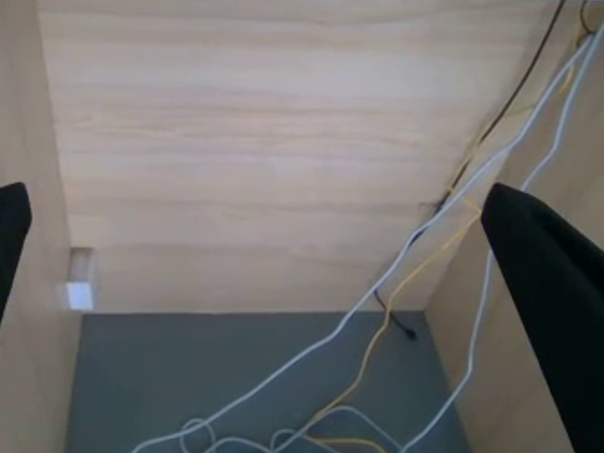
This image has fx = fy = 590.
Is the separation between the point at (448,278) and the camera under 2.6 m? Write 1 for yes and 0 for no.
1
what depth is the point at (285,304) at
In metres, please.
Roughly 1.345 m.
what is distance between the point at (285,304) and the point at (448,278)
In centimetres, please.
Roughly 34.0 cm.
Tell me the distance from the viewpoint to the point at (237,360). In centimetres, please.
Roughly 126.1 cm.
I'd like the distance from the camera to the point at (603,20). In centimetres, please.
Roughly 91.3 cm.
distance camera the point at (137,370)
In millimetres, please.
Roughly 1204 mm.
